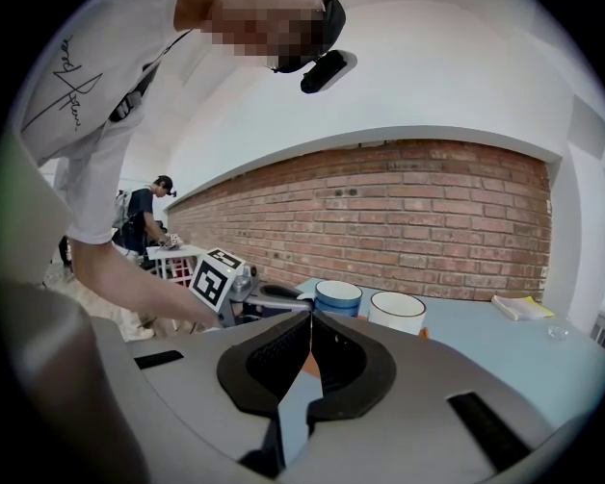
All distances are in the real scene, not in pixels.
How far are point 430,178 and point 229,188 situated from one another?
1381 mm

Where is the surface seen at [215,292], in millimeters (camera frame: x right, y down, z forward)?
(-122, 69, 182)

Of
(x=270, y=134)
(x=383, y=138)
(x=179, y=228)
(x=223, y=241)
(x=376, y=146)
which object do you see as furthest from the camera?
(x=179, y=228)

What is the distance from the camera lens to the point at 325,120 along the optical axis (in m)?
0.54

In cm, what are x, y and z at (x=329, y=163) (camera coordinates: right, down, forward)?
(13.5, -40.0, 67.6)

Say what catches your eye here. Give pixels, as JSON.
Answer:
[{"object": "white cup", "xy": [398, 311]}]

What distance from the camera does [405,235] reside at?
0.52m

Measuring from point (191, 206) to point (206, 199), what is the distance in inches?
23.22

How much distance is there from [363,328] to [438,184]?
0.68m

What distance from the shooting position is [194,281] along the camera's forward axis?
0.622 ft

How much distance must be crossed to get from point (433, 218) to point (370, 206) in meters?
0.27

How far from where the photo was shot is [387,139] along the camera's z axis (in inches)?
18.78

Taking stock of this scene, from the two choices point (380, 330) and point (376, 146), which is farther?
point (376, 146)

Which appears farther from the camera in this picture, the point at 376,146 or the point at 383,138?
the point at 376,146

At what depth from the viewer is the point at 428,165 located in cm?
43.9

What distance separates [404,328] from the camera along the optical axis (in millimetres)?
137

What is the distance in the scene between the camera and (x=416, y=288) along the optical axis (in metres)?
0.49

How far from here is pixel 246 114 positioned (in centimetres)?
84.9
